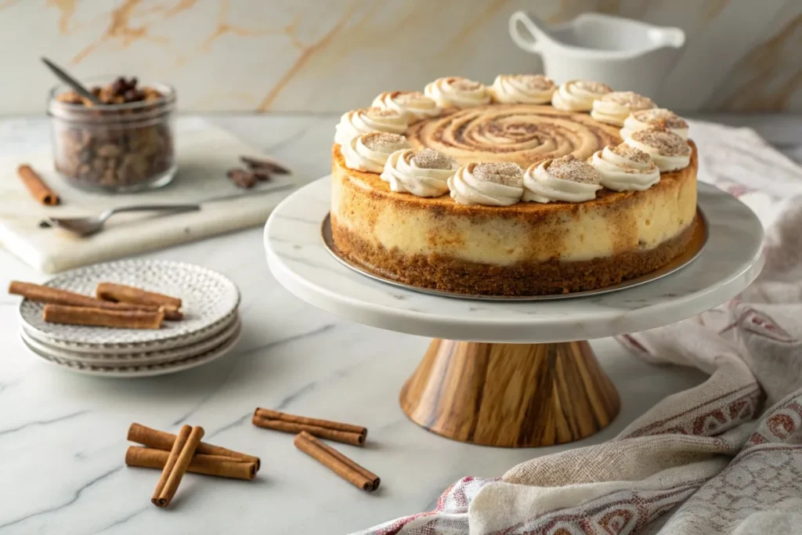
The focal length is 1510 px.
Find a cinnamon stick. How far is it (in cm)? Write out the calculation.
Location: (77, 298)
Edges: (8, 287), (181, 316)
Size in pixels = √((181 − 8)² + (316 − 287)²) = 175 px
True size ≈ 11.9 cm
Distance = focal length × true size ÷ size in pixels = 1510 × 11.9 ÷ 175 = 102.7 cm
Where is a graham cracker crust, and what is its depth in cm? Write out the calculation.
Location: (507, 275)
Edges: (341, 253), (680, 253)
Size in pixels = 680 − 341 = 339 px
True size ≈ 19.7 cm
Distance = focal length × true size ÷ size in pixels = 1510 × 19.7 ÷ 339 = 87.7 cm
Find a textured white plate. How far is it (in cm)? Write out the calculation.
Location: (133, 357)
Edges: (26, 344), (239, 328)
Size in pixels = √((239 − 26)² + (344 − 328)²) = 214 px
True size ≈ 13.7 cm
Distance = focal length × true size ÷ size in pixels = 1510 × 13.7 ÷ 214 = 96.7 cm
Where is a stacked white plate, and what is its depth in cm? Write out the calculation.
Location: (139, 343)
Edges: (21, 335), (236, 311)
Size in pixels = √((236 − 21)² + (335 − 311)²) = 216 px
True size ≈ 14.1 cm
Distance = focal length × true size ÷ size in pixels = 1510 × 14.1 ÷ 216 = 98.6 cm
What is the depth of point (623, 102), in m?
1.003
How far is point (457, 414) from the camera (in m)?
0.937
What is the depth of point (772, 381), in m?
0.938
